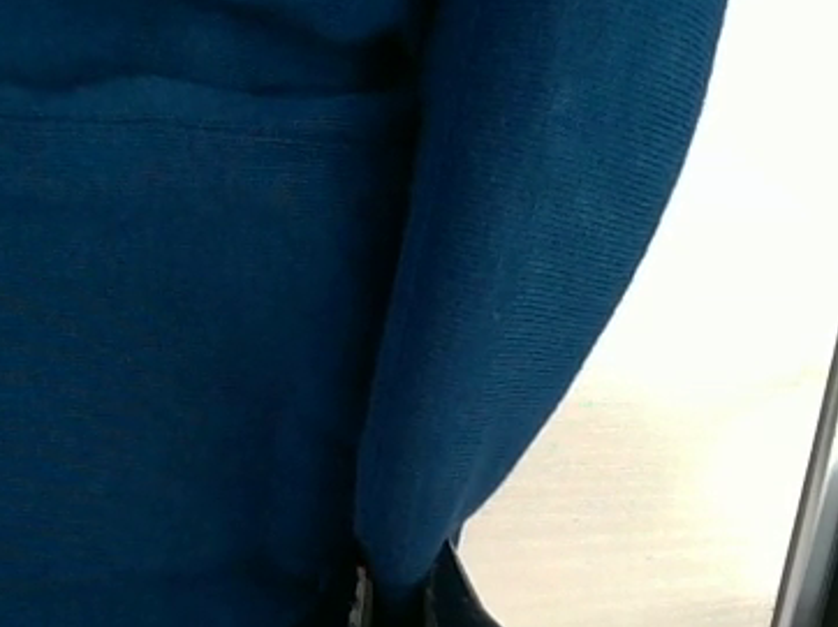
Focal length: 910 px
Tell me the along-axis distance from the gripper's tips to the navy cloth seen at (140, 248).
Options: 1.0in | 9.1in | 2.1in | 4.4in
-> 1.0in
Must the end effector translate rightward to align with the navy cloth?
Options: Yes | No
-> No
